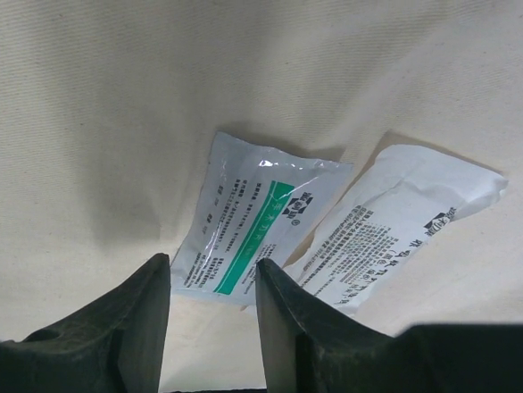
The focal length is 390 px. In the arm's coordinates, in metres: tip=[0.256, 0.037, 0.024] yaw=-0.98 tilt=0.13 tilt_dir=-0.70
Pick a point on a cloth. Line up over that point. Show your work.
Cloth: pixel (38, 109)
Where the gripper would land: (208, 245)
Offset right in the picture ≈ -0.044 m
Offset up in the picture ≈ 0.066 m
Picture right, in the arm's axes = (cos(yaw), sin(yaw)) = (cos(-0.98), sin(-0.98)) = (0.557, -0.830)
Picture up, in the arm's axes = (-sin(yaw), cos(yaw)) = (0.830, 0.557)
Move = offset right × picture right + offset up × picture up = -0.044 × (0.557, -0.830) + 0.066 × (0.830, 0.557) = (0.030, 0.073) m
Goal = tip + move = (0.256, 0.037) + (0.030, 0.073) = (0.286, 0.110) m
Length of the move = √(0.030² + 0.073²) = 0.079 m
Lined up before the move (within 0.02 m)? 0.079 ≥ 0.02, so no
